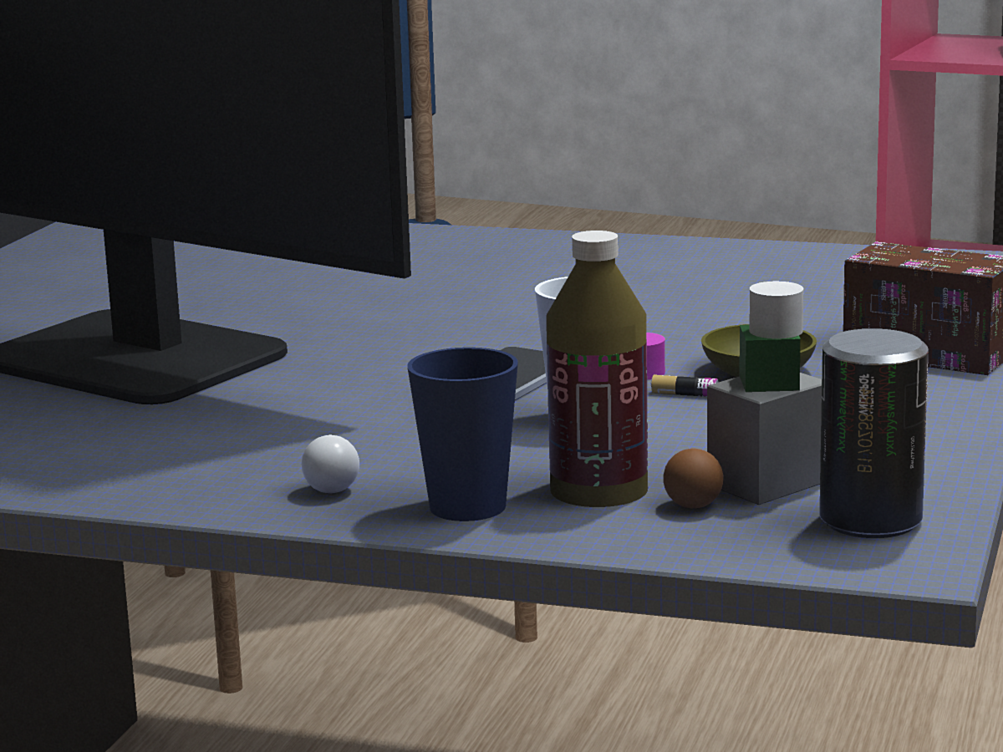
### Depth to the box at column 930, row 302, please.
1.66 m

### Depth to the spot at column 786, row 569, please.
1.31 m

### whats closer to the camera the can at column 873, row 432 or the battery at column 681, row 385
The can

